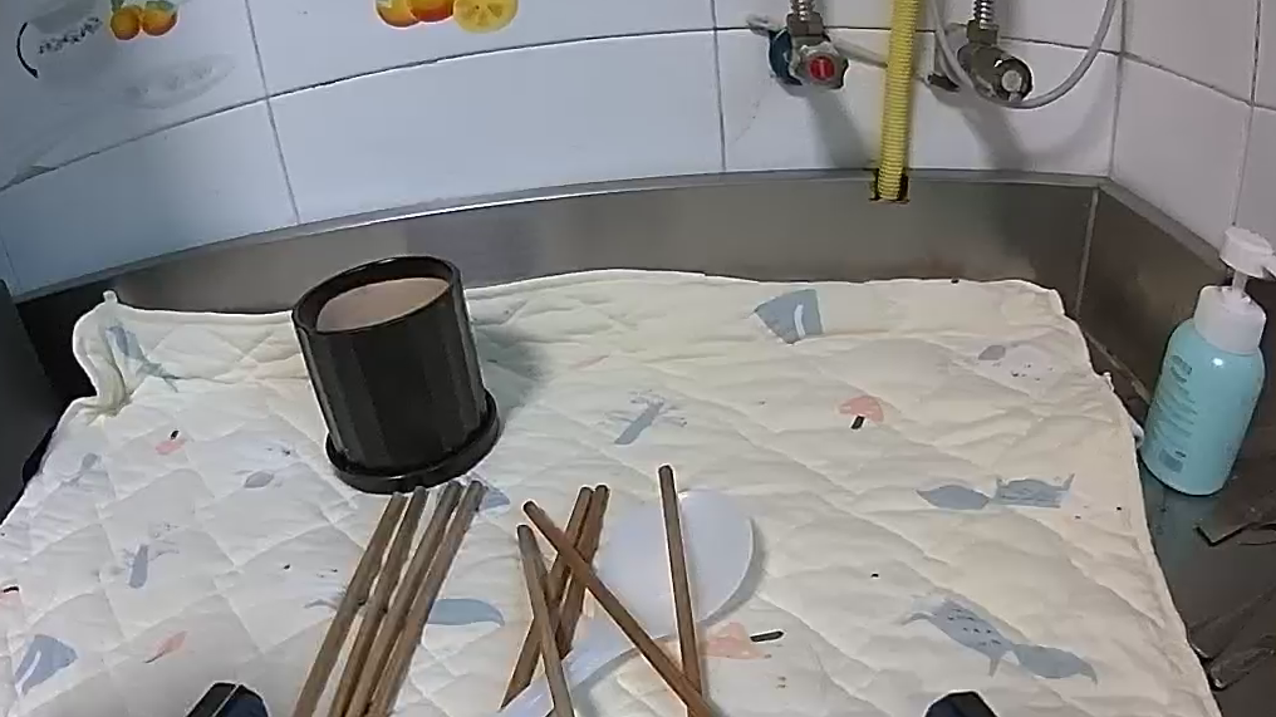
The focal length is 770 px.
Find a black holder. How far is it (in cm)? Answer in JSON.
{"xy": [387, 345], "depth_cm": 40.5}
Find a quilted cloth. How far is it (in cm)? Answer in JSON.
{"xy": [924, 447], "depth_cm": 42.8}
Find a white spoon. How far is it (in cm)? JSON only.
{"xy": [632, 560], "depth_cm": 38.8}
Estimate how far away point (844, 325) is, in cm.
52.1
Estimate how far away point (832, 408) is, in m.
0.469
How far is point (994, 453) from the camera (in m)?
0.409
